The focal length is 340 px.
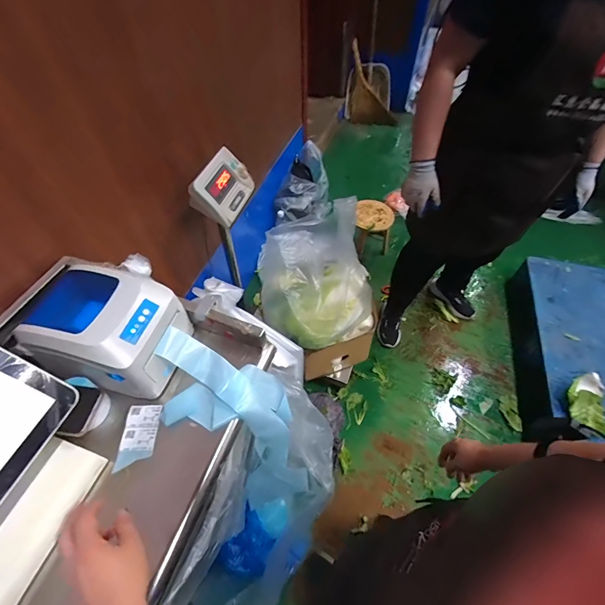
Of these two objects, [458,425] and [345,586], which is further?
[458,425]

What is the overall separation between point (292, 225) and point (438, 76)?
555mm

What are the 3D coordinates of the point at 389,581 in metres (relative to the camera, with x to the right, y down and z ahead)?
(0.274, 0.880, 1.074)

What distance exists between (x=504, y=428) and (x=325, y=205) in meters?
1.426

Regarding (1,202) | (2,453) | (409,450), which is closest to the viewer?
(2,453)

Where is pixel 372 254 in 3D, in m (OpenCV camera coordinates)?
(0.382, -0.265, 1.872)

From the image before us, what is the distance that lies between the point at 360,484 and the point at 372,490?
1.73 inches

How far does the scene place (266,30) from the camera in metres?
1.380

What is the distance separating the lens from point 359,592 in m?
1.067

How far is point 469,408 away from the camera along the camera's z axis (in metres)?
1.387

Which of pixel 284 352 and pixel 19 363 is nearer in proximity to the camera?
pixel 19 363

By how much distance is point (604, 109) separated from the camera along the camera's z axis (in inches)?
28.43

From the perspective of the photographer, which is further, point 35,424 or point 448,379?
point 448,379

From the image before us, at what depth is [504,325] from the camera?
5.219ft

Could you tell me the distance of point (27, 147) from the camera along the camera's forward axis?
24.10 inches

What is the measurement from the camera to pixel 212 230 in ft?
4.004

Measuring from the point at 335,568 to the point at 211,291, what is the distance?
1.002 meters

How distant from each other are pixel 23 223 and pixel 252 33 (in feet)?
4.055

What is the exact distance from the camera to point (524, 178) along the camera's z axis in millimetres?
957

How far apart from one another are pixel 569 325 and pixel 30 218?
1.829 metres

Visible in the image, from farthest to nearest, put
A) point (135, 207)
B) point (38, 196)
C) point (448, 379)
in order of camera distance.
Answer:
point (448, 379) → point (135, 207) → point (38, 196)

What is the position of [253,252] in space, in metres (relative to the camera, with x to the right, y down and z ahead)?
(-0.257, -0.261, 1.793)

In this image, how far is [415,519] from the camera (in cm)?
115.9
